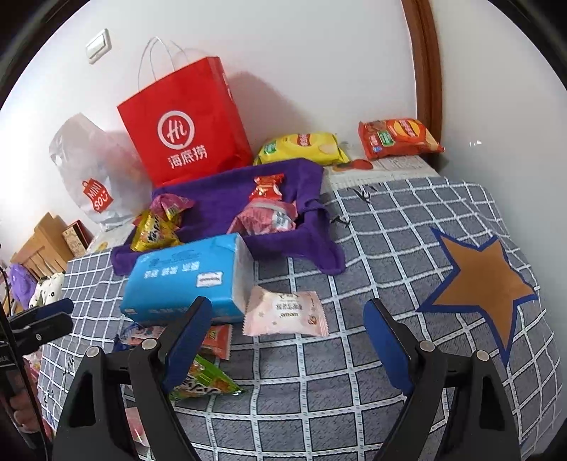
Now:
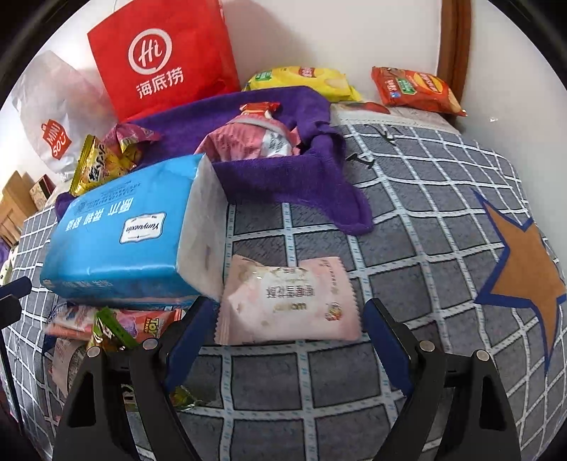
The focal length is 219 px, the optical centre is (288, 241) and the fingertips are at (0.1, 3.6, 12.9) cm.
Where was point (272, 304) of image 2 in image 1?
[279, 313]
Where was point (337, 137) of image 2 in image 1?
[321, 209]
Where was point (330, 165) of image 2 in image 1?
[314, 235]
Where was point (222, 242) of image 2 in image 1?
[252, 284]
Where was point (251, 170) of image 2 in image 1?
[267, 241]
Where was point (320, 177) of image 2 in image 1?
[309, 242]
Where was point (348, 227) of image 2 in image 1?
[328, 271]
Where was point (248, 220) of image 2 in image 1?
[267, 270]
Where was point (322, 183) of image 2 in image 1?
[311, 245]
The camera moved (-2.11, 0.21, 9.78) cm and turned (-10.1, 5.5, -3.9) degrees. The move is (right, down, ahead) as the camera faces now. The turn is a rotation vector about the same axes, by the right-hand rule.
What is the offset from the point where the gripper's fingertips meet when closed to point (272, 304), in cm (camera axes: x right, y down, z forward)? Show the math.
In image 1: (279, 313)
Lens distortion: too large to triangulate
Estimated depth: about 10.9 cm
Right of the camera: about -0.8 cm
Down from the camera: about 3.3 cm
Offset = (right, down, depth) - fingertips = (-0.8, 3.3, 10.9) - (0.1, 3.6, 12.9) = (-0.9, -0.3, -2.0) cm
Is that point where the fingertips would close? yes
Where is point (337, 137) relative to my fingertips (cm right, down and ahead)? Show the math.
In image 1: (321, 209)
Lens distortion: too large to triangulate
Estimated depth: about 16.2 cm
Right of the camera: about 4.0 cm
Down from the camera: about -8.6 cm
Offset = (right, down, depth) - fingertips = (4.0, -8.6, 16.2) - (0.1, 3.6, 12.9) = (3.9, -12.2, 3.3) cm
Is that point where the fingertips would close? no
